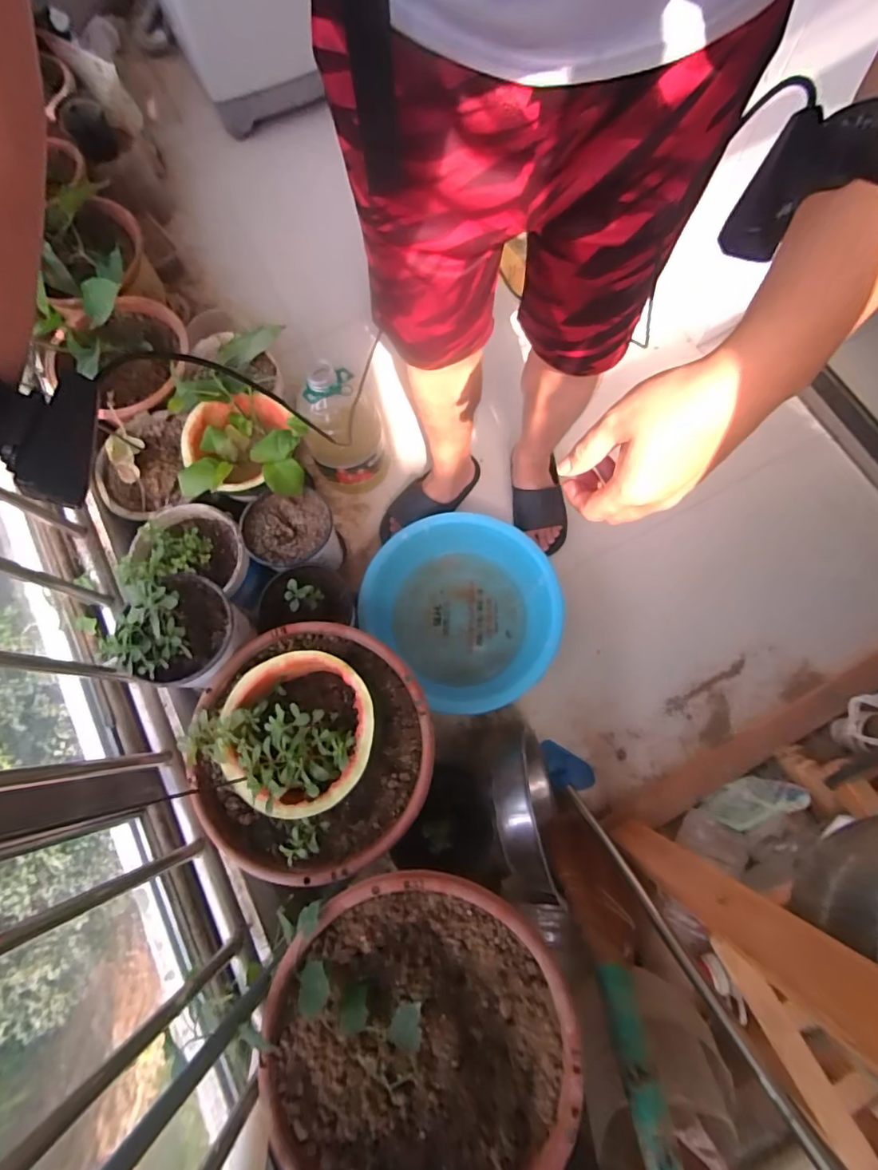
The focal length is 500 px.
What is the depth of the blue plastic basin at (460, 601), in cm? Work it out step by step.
Opposite edges: (356, 613), (564, 613)
Physical size ≈ 39.3 cm
Size in pixels = 564 − 356 = 208 px
Distance = focal length × physical size ÷ size in pixels = 500 × 39.3 ÷ 208 = 94.5 cm
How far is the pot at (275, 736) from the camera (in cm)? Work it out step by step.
Opposite edges: (189, 732), (374, 732)
Physical size ≈ 24.4 cm
Size in pixels = 374 − 189 = 185 px
Distance = focal length × physical size ÷ size in pixels = 500 × 24.4 ÷ 185 = 65.9 cm
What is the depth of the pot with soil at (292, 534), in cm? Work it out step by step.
Opposite edges: (240, 529), (336, 529)
Physical size ≈ 18.3 cm
Size in pixels = 336 − 240 = 96 px
Distance = focal length × physical size ÷ size in pixels = 500 × 18.3 ÷ 96 = 95.3 cm
